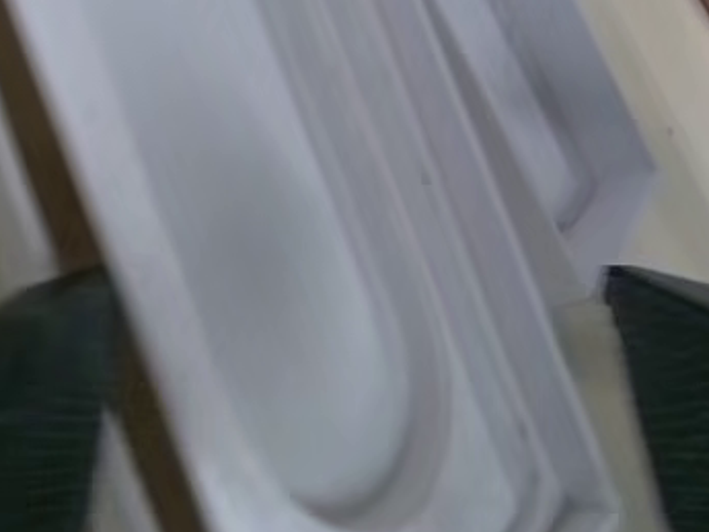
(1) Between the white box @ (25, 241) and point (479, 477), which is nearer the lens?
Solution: The white box @ (25, 241).
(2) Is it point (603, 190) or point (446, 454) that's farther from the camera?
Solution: Point (603, 190).
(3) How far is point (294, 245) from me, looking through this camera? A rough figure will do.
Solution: 15 cm.
